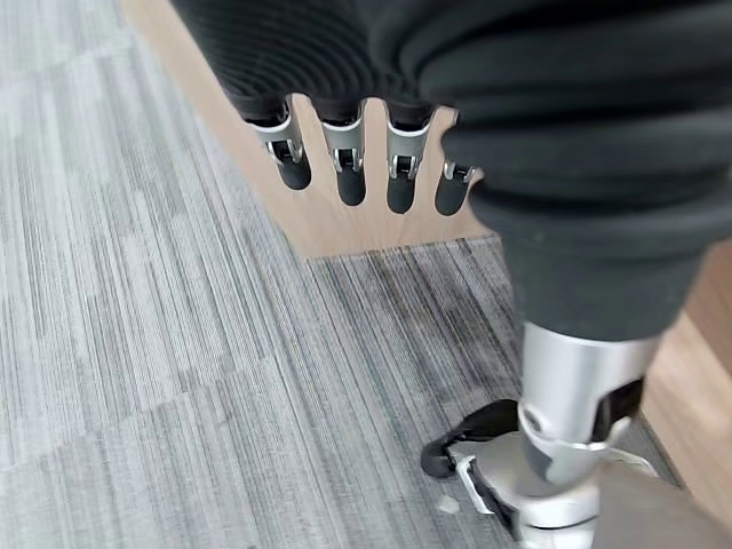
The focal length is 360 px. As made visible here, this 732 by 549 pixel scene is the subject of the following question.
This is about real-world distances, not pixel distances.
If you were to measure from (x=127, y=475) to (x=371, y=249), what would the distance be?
1.835 ft

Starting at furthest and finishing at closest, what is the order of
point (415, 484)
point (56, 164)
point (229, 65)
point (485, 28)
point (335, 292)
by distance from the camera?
point (56, 164) → point (335, 292) → point (415, 484) → point (229, 65) → point (485, 28)

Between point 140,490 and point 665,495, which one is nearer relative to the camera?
point 665,495

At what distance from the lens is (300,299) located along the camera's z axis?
0.675 m

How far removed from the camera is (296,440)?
0.603m

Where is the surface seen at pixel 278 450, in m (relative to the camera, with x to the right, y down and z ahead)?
(-0.159, 0.260, 0.600)

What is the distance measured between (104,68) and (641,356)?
4.041 ft

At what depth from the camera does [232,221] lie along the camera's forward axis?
2.422ft

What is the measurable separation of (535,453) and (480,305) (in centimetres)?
57.2

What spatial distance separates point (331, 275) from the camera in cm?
68.5

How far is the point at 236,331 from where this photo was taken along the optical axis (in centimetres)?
66.5

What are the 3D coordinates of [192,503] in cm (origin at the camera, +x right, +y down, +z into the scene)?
(-29.3, 33.9, 58.4)

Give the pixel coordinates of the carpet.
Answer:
(137,343)

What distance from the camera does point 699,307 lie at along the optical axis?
56.6cm

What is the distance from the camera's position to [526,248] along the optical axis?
0.062 meters

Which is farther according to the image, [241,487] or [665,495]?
[241,487]

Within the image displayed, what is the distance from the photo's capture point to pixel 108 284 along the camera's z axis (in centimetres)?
71.5

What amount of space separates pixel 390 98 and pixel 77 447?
2.644 ft
